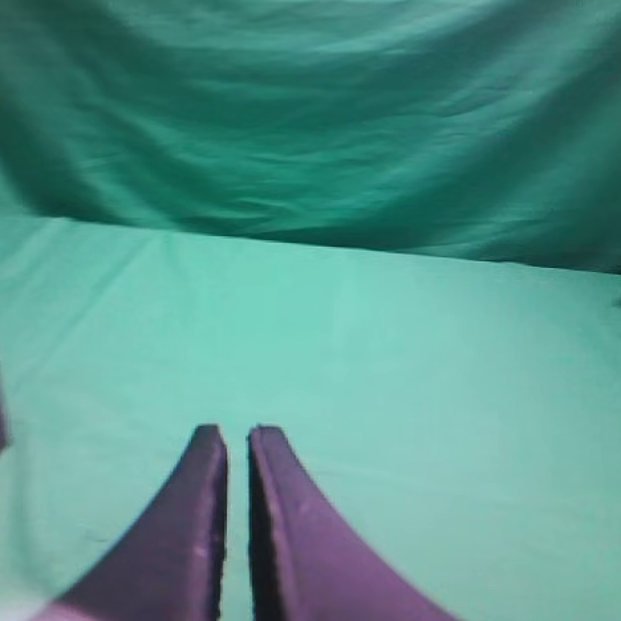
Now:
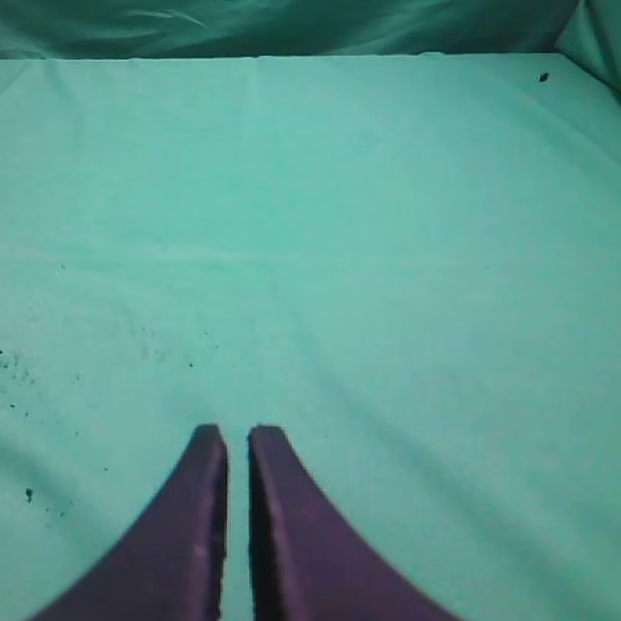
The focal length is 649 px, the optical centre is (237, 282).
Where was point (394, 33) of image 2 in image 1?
[480, 240]
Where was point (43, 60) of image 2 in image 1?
[165, 231]
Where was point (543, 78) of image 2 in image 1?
[620, 304]
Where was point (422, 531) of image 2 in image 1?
out of view
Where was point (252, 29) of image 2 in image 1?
[349, 223]
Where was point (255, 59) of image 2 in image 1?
[349, 250]
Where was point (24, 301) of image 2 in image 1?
[125, 489]
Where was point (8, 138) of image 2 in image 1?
[126, 311]
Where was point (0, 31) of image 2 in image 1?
[130, 202]
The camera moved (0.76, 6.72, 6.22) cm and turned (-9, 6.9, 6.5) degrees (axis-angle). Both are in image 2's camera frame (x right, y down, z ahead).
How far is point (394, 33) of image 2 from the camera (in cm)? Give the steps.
In image 1: (480, 240)
Lens distortion: small
Without the rotation = (480, 240) rotated by (9, -6.9, -6.5) degrees = (387, 116)
Disparity in y = 116 - 33 = 83 px
Pixels from centre = 116 - 282 = -166 px
Depth = (focal length * move down - pixels from centre * move ahead) / disparity = (649 * 6.72 - (-166) * 6.22) / 83 = (4361.28 - (-1032.52)) / 83 = 5393.8 / 83 = 65.0 cm
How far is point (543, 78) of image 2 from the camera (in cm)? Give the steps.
In image 1: (620, 304)
Lens distortion: small
Without the rotation = (620, 304) rotated by (9, -6.9, -6.5) degrees = (519, 166)
Disparity in y = 166 - 78 = 88 px
Pixels from centre = 166 - 282 = -116 px
Depth = (focal length * move down - pixels from centre * move ahead) / disparity = (649 * 6.72 - (-116) * 6.22) / 88 = (4361.28 - (-721.52)) / 88 = 5082.8 / 88 = 57.8 cm
